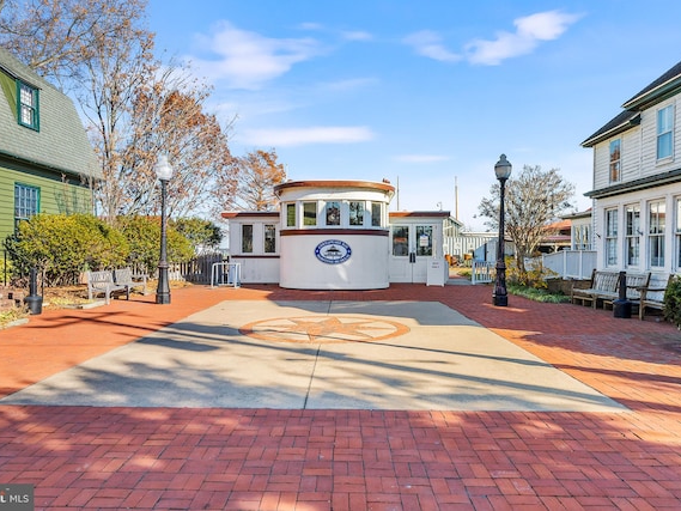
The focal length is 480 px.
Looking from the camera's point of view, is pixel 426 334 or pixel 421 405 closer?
pixel 421 405

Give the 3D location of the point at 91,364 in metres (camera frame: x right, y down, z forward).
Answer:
(-3.32, 1.45, 6.31)

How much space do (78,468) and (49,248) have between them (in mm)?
11627

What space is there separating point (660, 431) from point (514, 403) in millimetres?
1212

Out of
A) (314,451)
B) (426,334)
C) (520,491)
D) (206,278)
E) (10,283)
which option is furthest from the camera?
(206,278)

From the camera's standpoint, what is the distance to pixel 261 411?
15.0ft

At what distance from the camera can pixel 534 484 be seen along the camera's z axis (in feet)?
10.6

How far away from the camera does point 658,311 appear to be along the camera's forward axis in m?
11.5

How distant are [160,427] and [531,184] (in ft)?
108

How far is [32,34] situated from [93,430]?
1004 inches

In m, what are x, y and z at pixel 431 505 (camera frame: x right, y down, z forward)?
(0.56, 1.54, 2.95)

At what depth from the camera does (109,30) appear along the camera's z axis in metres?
22.0

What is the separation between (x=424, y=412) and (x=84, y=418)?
3159 mm

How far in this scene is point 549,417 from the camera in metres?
4.47

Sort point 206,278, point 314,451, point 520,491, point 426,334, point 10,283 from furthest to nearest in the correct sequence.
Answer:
point 206,278 > point 10,283 > point 426,334 > point 314,451 > point 520,491

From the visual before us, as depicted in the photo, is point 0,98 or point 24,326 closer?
point 24,326

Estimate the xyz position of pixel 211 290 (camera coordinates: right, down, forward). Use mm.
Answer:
(-4951, 1327, 18198)

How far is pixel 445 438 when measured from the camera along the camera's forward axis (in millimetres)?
3948

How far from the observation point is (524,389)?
5.31 metres

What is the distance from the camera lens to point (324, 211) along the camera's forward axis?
57.8ft

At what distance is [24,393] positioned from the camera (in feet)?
16.5

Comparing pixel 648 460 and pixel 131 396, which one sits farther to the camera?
pixel 131 396

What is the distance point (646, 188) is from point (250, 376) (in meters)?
12.3
